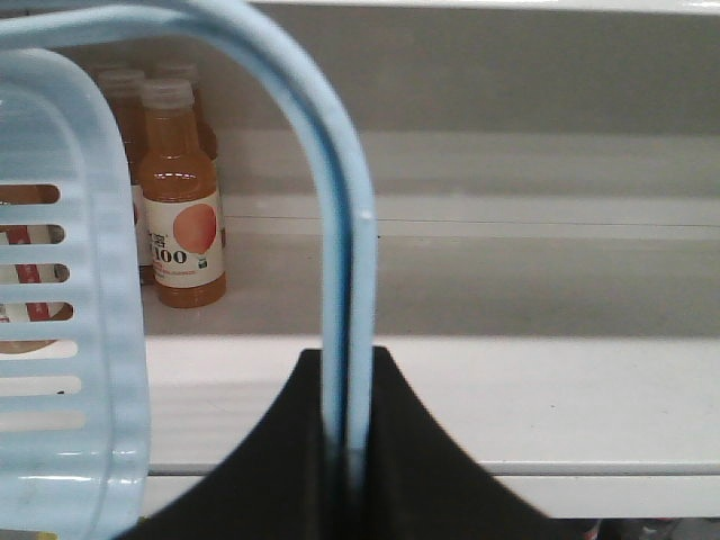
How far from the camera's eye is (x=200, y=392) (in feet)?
1.374

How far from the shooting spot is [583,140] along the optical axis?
61.0 cm

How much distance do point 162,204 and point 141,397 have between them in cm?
27.1

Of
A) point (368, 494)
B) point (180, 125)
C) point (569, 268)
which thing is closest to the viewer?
point (368, 494)

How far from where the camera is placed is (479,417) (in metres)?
0.400

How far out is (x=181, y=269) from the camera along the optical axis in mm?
506

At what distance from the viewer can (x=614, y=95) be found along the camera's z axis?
0.588m

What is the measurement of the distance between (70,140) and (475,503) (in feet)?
0.620

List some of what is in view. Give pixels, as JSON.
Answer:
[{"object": "light blue basket", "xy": [69, 372]}]

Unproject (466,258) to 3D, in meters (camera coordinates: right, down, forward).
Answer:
(0.130, 0.013, 0.609)

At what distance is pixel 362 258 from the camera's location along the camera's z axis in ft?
0.315

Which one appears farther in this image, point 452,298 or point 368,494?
point 452,298

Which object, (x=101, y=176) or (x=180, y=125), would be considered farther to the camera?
(x=180, y=125)

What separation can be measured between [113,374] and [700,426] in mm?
385

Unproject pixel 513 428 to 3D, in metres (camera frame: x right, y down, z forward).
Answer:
(0.116, 0.128, 0.393)

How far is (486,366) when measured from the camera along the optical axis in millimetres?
453

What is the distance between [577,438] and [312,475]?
0.367m

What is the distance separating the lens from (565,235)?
0.660 m
